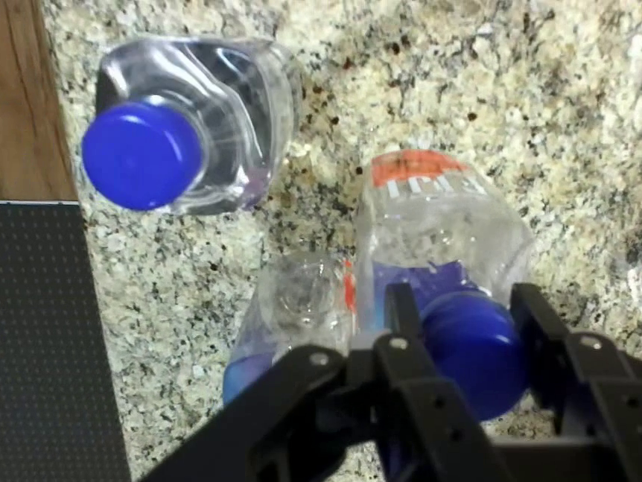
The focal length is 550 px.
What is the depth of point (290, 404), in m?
0.10
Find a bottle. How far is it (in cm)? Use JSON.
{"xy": [190, 131], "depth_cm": 15.9}
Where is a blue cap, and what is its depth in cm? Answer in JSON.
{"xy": [144, 155], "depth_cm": 15.2}
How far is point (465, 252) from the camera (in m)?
0.18
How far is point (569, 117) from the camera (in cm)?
32.7
